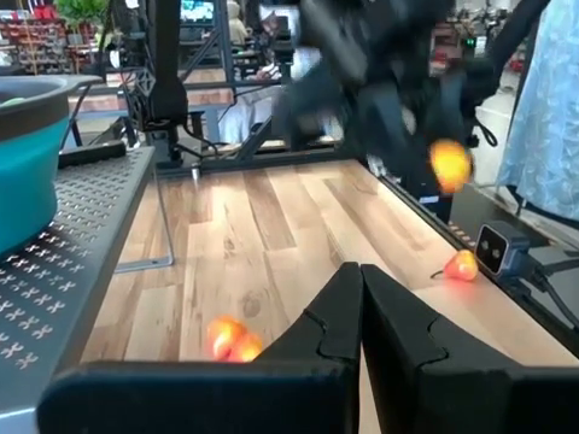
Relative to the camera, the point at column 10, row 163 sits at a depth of 189 millimetres.
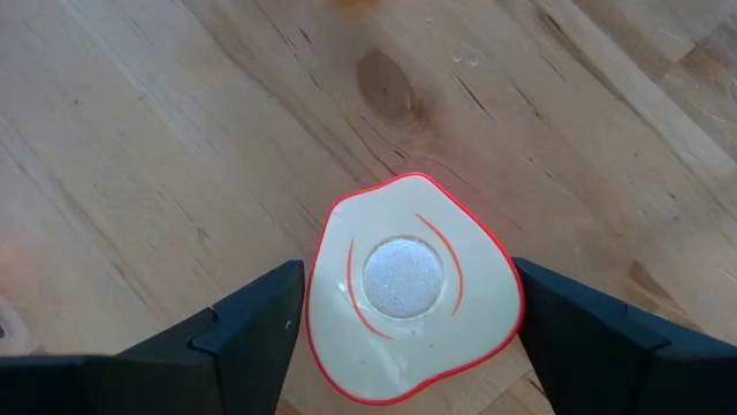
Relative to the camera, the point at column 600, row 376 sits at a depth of 69 millimetres.
